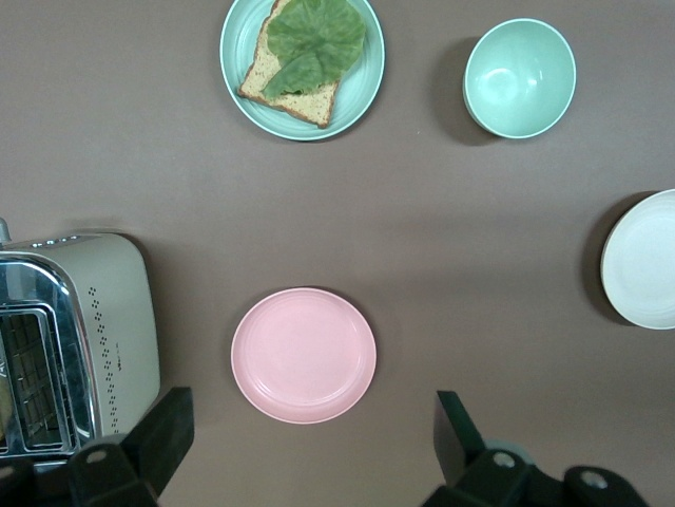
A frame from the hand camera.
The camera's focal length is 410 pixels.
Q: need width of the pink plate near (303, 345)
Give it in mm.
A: 199 millimeters
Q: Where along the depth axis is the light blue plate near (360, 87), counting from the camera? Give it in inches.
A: 20.1 inches
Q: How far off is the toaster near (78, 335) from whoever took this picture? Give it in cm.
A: 38.3 centimeters
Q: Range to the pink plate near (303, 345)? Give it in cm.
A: 57.7 centimeters
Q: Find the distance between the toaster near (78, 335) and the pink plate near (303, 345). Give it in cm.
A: 27.9 centimeters
